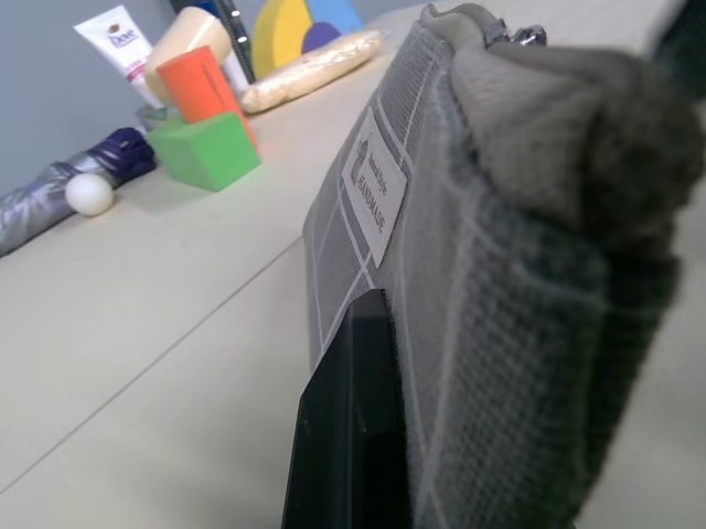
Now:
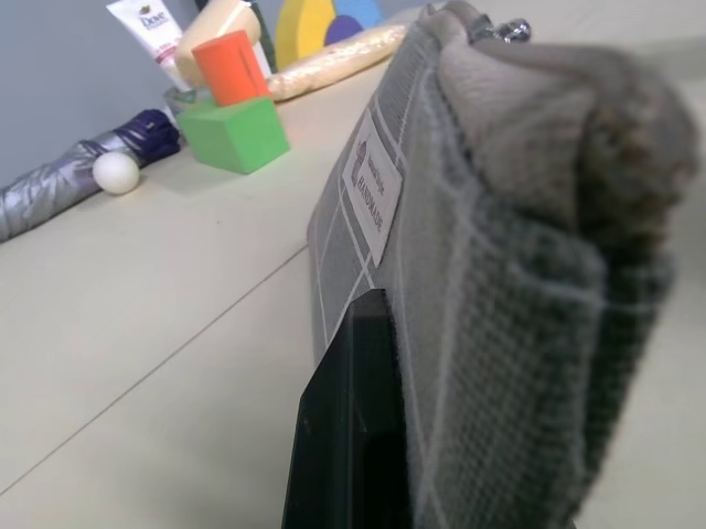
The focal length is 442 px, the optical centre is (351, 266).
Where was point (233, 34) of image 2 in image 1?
[197, 51]
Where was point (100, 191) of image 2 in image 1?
[74, 213]
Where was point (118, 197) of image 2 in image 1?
[92, 219]
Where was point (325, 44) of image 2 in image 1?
[302, 52]
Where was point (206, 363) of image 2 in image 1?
[157, 398]
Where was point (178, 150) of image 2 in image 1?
[153, 168]
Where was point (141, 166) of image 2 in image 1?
[116, 186]
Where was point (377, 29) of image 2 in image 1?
[352, 35]
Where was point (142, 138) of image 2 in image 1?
[116, 157]
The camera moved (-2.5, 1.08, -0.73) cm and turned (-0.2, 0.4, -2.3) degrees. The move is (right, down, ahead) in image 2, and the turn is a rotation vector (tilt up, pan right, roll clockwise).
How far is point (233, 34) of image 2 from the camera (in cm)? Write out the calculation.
In image 1: (197, 51)
Lens distortion: small
Corrected for the turn = (197, 51) rotated by (0.2, -0.4, 2.3) degrees = (202, 42)
Disparity in x = 202 - 233 = -31 px
Pixels from centre = 202 - 351 = -149 px
Depth = (focal length · move right - pixels from centre · move ahead) / disparity = (442 · (-2.5) - (-149) · (-0.73)) / (-31) = (-1105 - 108.77) / (-31) = -1213.77 / (-31) = 39.2 cm
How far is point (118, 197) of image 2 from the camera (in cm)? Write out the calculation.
In image 1: (92, 219)
Lens distortion: small
Corrected for the turn = (92, 219) rotated by (0.2, -0.4, 2.3) degrees = (90, 207)
Disparity in x = 90 - 118 = -28 px
Pixels from centre = 90 - 351 = -261 px
Depth = (focal length · move right - pixels from centre · move ahead) / disparity = (442 · (-2.5) - (-261) · (-0.73)) / (-28) = (-1105 - 190.53) / (-28) = -1295.53 / (-28) = 46.3 cm
